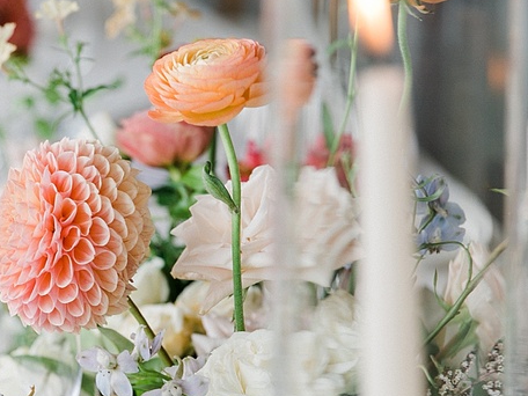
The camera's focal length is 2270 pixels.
Determine the distance from the point at x=251, y=366 to the stemmed wine glass @ x=22, y=378.
17.9cm
From this vantage point, how far off is the floral centerpiece @ x=212, y=376?
101.2cm
Tell me which of the point at x=330, y=372 and the stemmed wine glass @ x=22, y=378 is more distant from the lens.
the stemmed wine glass @ x=22, y=378
